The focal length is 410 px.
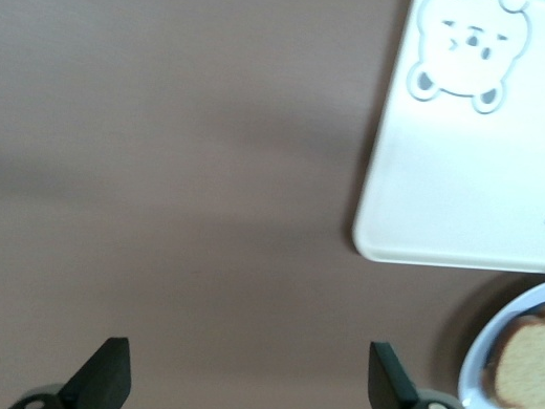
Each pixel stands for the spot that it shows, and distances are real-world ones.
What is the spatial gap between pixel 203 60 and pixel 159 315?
0.742 ft

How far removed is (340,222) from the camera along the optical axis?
384 mm

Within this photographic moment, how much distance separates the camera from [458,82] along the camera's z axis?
1.190ft

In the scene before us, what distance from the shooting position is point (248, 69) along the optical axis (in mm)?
322

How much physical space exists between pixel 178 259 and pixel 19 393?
7.57 inches

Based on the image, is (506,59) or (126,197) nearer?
(126,197)

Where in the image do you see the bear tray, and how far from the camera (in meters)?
[492, 174], 0.402 meters

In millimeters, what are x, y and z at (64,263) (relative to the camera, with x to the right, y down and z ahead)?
(-173, 49, 337)

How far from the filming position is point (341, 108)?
1.143 ft

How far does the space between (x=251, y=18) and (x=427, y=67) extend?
15.8 centimetres

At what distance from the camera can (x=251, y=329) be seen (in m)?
0.40

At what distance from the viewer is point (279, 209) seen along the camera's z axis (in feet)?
1.20

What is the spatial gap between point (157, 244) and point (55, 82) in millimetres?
147

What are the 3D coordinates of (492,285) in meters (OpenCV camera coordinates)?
(0.248, 0.092, 0.453)

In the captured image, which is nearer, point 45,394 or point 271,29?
point 45,394

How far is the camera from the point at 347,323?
42.4cm

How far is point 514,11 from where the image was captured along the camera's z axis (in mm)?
353

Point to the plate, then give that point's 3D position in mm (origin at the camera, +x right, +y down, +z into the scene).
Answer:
(476,374), at (230, 192, 451)

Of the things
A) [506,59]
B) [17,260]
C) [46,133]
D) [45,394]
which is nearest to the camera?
[45,394]
